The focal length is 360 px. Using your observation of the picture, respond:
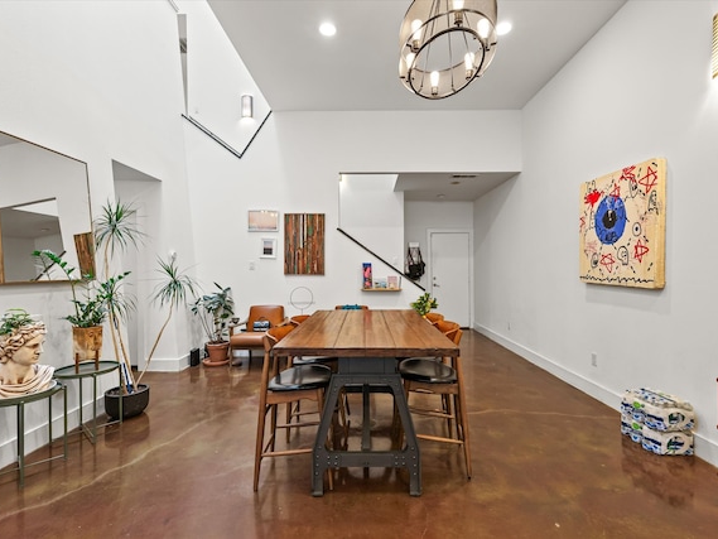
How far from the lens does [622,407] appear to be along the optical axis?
2.67 meters

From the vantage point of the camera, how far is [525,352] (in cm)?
480

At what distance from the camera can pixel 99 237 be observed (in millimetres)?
3199

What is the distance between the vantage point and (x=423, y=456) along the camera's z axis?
2.39 metres

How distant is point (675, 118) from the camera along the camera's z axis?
2499mm

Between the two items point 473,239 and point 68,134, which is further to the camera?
point 473,239

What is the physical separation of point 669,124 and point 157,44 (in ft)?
17.0

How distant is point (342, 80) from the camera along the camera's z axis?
4272mm

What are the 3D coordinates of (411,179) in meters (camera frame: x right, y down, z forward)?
(0.84, -1.42, 5.61)

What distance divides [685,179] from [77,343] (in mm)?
4488

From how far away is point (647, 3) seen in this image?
8.94 ft

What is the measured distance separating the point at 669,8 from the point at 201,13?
6153 millimetres

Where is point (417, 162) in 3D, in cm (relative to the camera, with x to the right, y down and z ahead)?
(83, -153, 507)

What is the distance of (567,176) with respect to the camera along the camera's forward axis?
150 inches

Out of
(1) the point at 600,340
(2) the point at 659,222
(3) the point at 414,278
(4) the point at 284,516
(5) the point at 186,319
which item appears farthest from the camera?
(3) the point at 414,278

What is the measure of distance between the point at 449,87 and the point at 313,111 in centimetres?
314

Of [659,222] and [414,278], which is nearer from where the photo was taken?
[659,222]

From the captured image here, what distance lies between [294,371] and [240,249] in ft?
10.6

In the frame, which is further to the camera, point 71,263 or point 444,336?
point 71,263

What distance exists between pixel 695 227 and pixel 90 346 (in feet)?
14.2

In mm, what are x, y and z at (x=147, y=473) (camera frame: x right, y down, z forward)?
(-1304, 1258, 2222)

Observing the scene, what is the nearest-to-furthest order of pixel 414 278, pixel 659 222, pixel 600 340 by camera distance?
pixel 659 222
pixel 600 340
pixel 414 278

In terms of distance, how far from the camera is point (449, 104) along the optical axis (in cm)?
481
